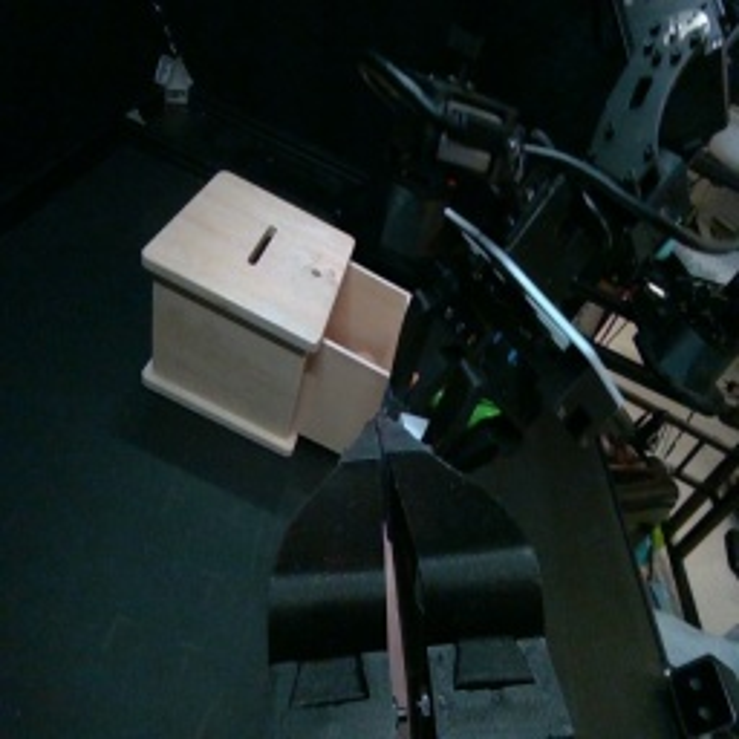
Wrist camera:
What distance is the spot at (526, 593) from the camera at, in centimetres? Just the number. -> 5.8
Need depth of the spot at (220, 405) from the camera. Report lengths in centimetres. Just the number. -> 45.4
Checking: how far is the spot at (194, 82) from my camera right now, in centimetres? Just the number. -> 84.4
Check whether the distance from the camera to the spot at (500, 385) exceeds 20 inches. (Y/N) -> N
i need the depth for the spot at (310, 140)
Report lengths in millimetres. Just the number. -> 856
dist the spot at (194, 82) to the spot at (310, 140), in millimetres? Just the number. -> 230
